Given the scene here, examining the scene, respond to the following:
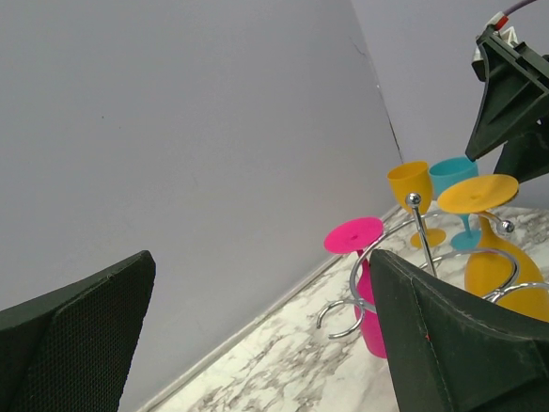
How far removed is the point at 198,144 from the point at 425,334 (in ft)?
2.16

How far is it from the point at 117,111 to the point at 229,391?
517 millimetres

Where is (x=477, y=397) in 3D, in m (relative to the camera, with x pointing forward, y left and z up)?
(0.071, -0.040, -0.038)

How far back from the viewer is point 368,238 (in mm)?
419

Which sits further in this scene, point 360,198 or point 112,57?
point 360,198

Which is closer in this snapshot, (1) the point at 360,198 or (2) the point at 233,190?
(2) the point at 233,190

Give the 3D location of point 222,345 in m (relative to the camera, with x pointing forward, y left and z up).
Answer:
(0.746, 0.106, -0.285)

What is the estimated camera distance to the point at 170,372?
716 millimetres

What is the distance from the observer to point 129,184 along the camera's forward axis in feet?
2.13

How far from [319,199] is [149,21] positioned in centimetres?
49.8

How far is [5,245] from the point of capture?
563 millimetres

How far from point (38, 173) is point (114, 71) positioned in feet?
0.68

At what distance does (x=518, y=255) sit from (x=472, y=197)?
3.31 inches

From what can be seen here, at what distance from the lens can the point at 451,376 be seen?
8.1cm

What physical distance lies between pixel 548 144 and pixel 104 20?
25.72 inches

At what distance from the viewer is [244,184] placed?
766mm

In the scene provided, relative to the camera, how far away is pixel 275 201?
807mm

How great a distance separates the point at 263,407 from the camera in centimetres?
56.7

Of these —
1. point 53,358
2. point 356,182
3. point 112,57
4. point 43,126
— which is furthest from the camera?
point 356,182

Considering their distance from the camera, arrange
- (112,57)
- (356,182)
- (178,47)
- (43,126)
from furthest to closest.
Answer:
1. (356,182)
2. (178,47)
3. (112,57)
4. (43,126)

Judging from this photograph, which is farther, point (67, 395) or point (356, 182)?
point (356, 182)

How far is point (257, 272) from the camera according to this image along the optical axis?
798mm

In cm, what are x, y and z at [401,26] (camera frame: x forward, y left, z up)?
(80.7, -28.0, 39.4)
